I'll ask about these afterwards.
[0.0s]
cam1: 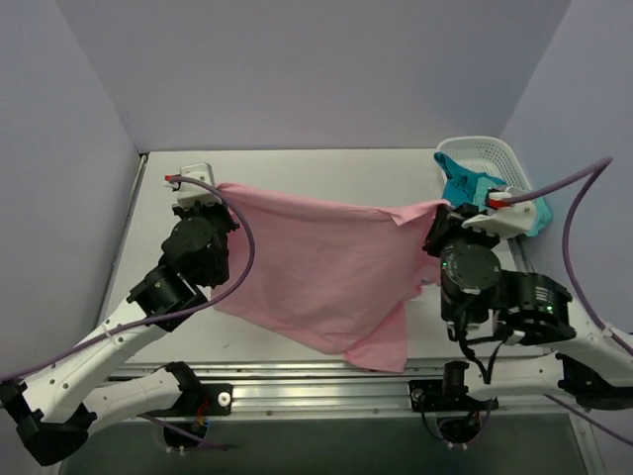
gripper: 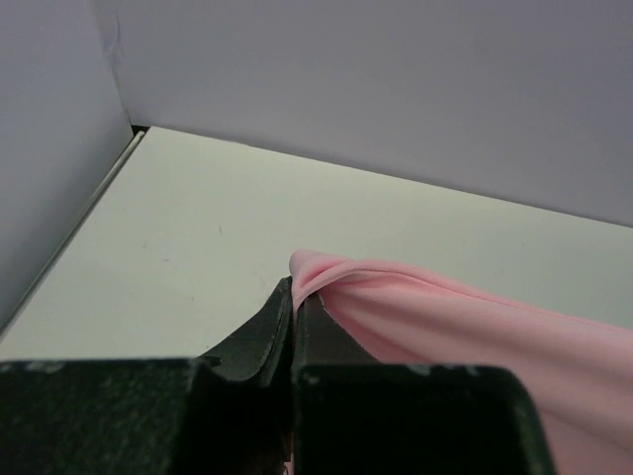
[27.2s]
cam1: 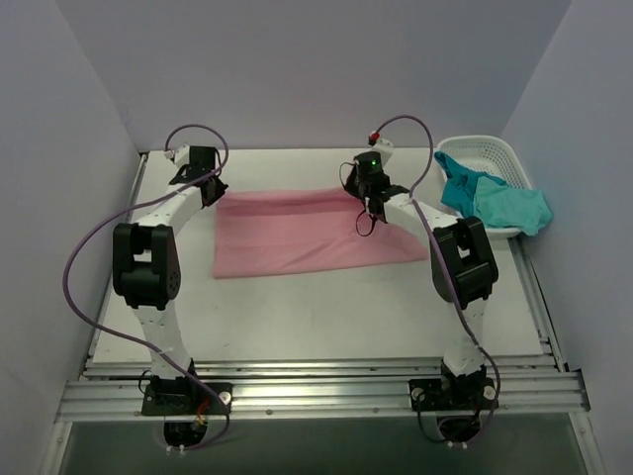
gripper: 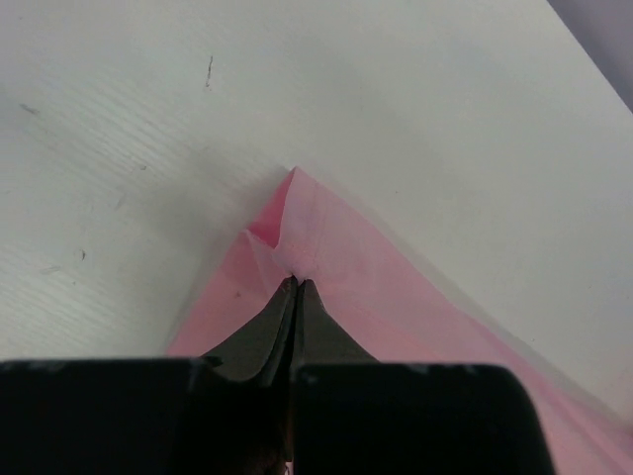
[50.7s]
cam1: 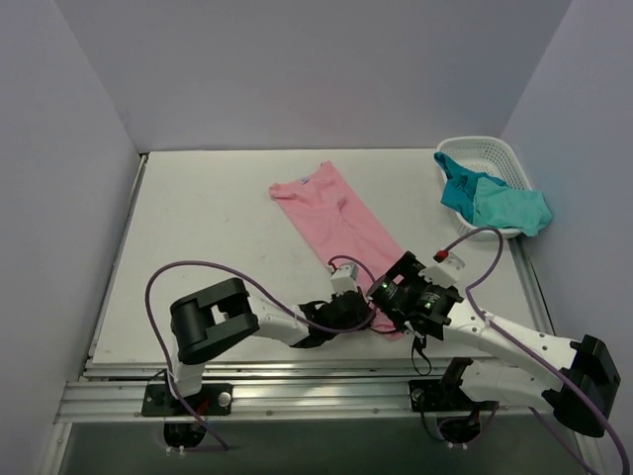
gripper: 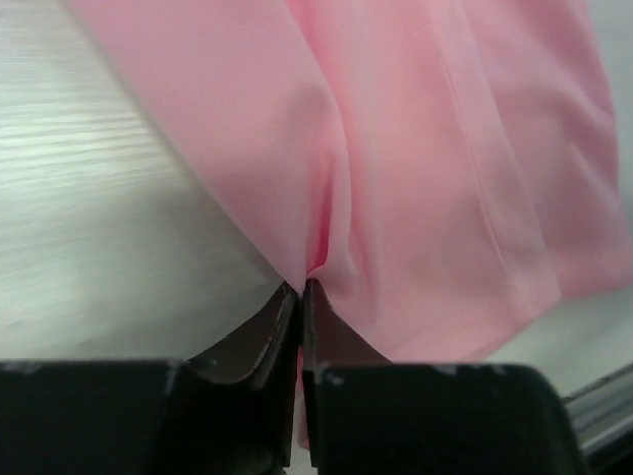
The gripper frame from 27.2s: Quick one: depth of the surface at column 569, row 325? 0.308 m.
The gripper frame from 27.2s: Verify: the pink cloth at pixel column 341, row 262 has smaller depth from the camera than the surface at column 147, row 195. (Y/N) N.
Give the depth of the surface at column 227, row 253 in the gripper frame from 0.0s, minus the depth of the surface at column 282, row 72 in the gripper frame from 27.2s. 0.335 m.
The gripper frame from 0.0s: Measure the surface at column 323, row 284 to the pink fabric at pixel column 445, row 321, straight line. 0.060 m.
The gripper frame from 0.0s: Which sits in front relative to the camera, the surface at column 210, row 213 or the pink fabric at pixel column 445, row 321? The pink fabric at pixel column 445, row 321.
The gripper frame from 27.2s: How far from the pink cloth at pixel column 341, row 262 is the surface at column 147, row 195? 0.116 m.
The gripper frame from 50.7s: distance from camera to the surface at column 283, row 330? 0.096 m.
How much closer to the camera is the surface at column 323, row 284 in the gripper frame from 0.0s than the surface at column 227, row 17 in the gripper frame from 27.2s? 0.067 m.
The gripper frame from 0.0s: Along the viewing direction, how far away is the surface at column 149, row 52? 0.577 m.
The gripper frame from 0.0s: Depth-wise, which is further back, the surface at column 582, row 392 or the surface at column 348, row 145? The surface at column 348, row 145.
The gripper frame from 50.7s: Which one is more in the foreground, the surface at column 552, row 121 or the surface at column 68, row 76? The surface at column 68, row 76.
